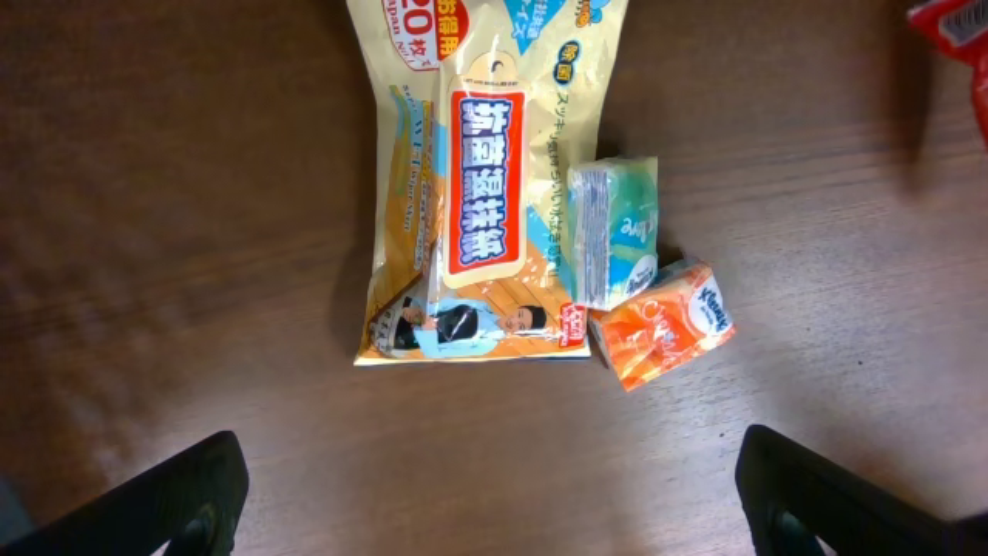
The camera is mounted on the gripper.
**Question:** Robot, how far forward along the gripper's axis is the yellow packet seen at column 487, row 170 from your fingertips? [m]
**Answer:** ~0.166 metres

